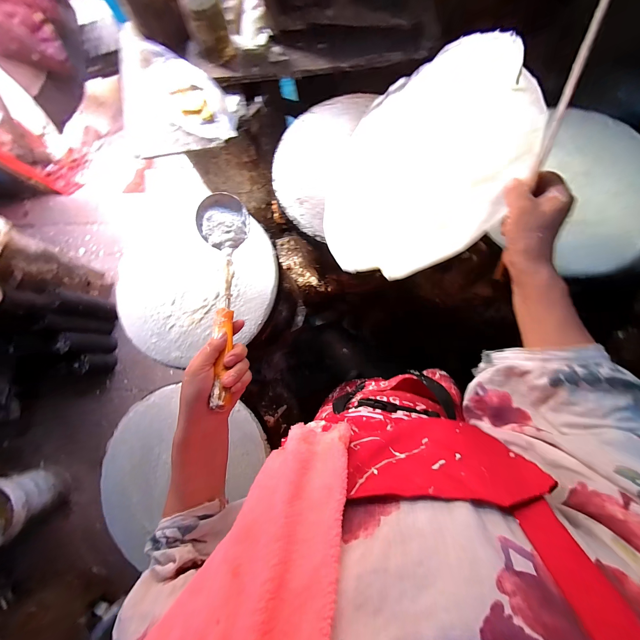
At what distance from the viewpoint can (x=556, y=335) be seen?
12.21 inches

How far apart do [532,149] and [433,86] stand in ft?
0.73

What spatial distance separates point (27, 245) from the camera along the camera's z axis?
1203mm

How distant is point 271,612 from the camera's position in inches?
6.01

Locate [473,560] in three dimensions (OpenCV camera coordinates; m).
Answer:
(0.091, 0.142, 0.160)

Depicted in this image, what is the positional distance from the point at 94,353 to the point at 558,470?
186.9cm

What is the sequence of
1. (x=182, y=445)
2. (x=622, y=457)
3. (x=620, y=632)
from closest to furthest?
(x=620, y=632) → (x=622, y=457) → (x=182, y=445)

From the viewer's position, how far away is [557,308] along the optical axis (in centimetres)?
30.9

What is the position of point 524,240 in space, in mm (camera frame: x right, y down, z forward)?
(238, -93, 313)

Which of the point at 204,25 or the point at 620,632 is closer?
the point at 620,632

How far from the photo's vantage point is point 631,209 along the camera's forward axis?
1.718ft

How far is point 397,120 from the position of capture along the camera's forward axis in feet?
1.62

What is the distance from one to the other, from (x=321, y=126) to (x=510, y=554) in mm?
740

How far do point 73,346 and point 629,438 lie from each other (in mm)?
1889

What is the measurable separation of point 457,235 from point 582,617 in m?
0.37

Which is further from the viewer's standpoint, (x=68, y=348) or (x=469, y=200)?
(x=68, y=348)

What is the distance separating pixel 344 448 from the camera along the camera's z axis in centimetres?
25.3

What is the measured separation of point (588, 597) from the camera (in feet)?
0.47

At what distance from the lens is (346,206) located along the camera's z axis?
0.55 m

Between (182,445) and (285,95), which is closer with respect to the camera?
(182,445)

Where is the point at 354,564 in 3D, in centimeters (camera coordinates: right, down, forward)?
(2.2, 15.6, 17.1)

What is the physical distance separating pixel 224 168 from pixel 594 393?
3.130 feet

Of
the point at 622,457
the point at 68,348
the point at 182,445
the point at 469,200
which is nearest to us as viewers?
the point at 622,457
